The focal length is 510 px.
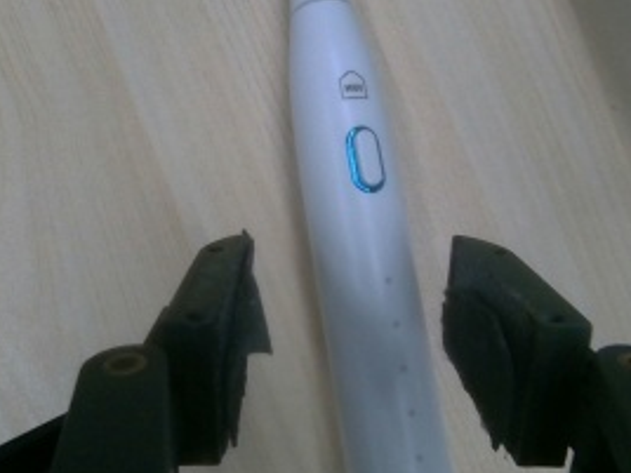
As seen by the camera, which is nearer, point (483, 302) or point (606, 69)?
point (483, 302)

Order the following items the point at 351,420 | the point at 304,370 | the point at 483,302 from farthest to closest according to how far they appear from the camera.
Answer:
the point at 304,370, the point at 351,420, the point at 483,302

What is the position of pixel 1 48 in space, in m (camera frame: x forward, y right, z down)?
(0.142, -0.089, -0.053)

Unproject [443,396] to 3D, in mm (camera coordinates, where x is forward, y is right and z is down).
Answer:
(141, 35, 44)

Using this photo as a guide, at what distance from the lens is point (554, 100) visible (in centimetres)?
15.0

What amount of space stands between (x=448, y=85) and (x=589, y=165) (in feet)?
0.153

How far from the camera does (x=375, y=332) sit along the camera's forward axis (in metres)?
0.118

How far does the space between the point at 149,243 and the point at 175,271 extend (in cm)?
1.1

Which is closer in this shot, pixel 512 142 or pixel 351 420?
pixel 351 420

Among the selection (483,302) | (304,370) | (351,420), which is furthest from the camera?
(304,370)

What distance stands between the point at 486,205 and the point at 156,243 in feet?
0.305

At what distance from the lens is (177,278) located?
14.0cm

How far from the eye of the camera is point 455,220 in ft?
0.476

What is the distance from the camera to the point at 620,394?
6.1cm

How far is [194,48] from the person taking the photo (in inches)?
5.71

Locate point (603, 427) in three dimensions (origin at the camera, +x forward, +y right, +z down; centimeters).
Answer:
(6.2, 3.5, 2.3)

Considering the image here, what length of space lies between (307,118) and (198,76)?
4.1 cm

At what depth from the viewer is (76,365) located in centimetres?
13.6

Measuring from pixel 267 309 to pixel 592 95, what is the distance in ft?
0.368

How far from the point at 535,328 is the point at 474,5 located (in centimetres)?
11.4

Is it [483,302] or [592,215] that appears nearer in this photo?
[483,302]

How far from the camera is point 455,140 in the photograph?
0.147 metres

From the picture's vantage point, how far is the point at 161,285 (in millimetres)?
139
